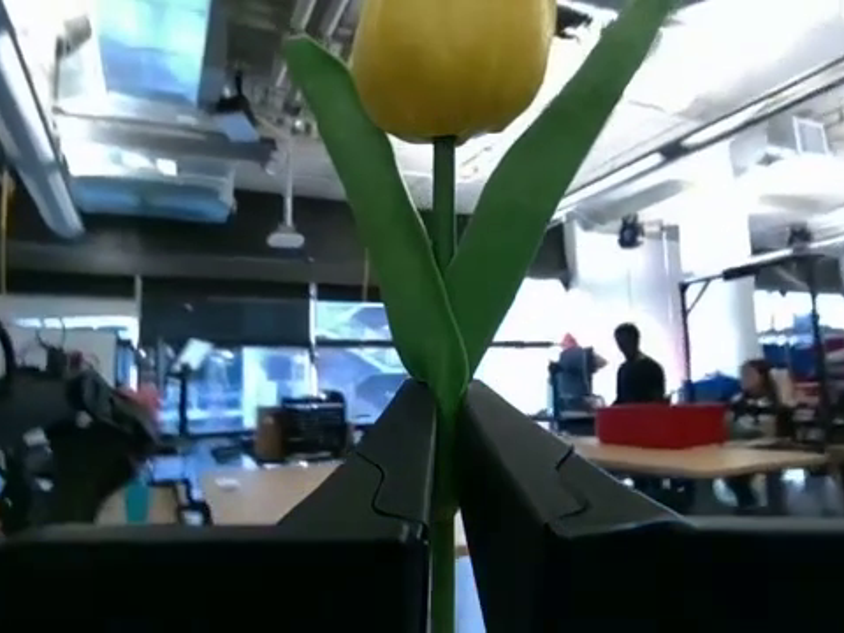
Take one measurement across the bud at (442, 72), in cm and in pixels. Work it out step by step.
True size: about 3.7 cm
Edge pixels: (350, 72), (545, 72)
Size in the image = 545 - 350 = 195 px
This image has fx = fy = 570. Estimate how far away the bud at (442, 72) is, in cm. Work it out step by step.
Distance = focal length * true size / size in the image = 570 * 3.7 / 195 = 10.8 cm
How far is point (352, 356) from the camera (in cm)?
483.2
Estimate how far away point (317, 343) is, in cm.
479.1
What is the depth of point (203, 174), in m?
4.07
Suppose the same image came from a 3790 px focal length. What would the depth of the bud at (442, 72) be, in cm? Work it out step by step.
Distance = focal length * true size / size in the image = 3790 * 3.7 / 195 = 71.9 cm
